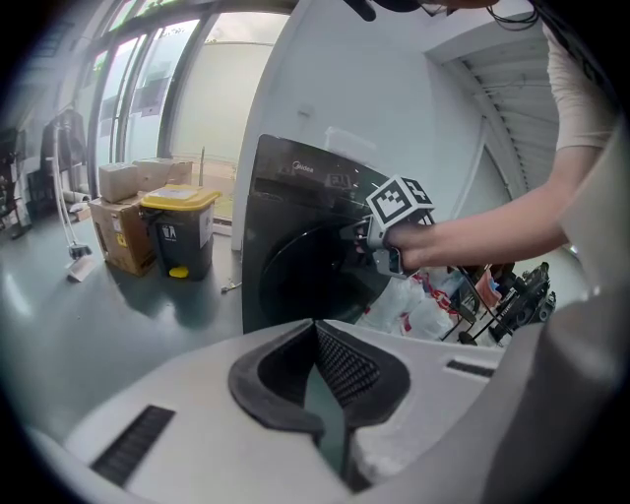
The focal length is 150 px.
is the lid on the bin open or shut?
The bin's lid is shut.
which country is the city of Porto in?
Portugal
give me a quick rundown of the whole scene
A person is reaching toward the front of a dark Midea front-loading appliance, with a device carrying black-and-white markers at their hand. Cardboard boxes and a dark bin with a yellow lid stand by the tall windows on the left, and bags and black equipment are on the right. A gripper with black jaws is in the foreground.
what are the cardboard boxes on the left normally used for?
They're normally used for packing, storing or shipping things.
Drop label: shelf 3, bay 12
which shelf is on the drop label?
It's shelf 3.
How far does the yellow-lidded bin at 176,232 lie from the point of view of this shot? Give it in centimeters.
63.3 cm.
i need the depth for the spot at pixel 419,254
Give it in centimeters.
20.6 cm.
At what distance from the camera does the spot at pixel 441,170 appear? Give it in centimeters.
119.3 cm.
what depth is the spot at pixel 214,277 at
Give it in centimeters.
90.4 cm.
